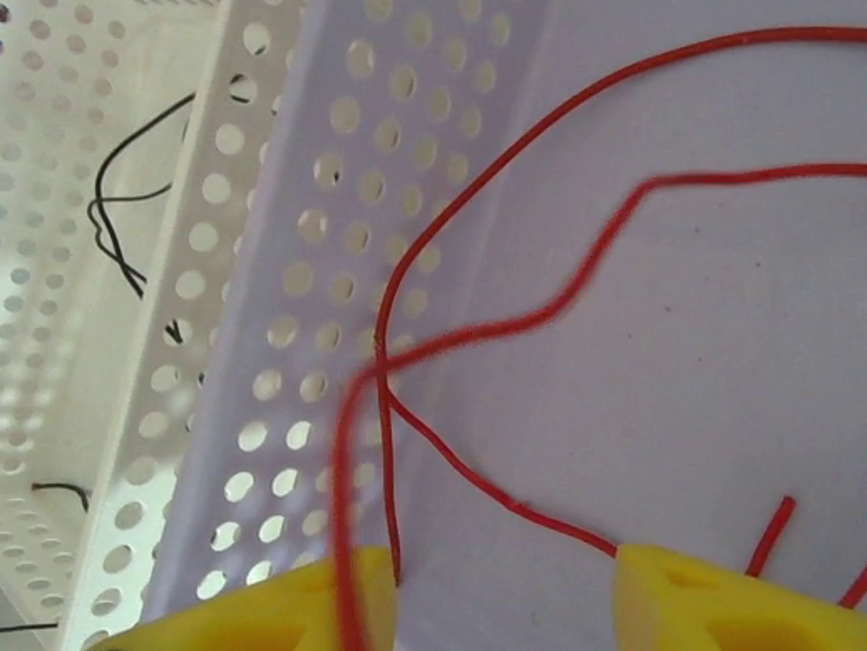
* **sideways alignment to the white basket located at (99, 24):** 20 centimetres left.
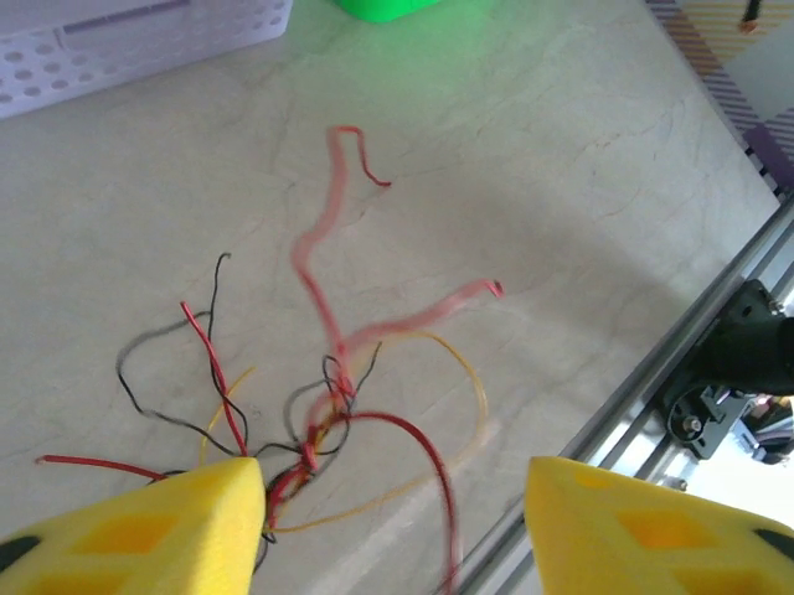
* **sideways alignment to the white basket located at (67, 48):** 18 centimetres left.
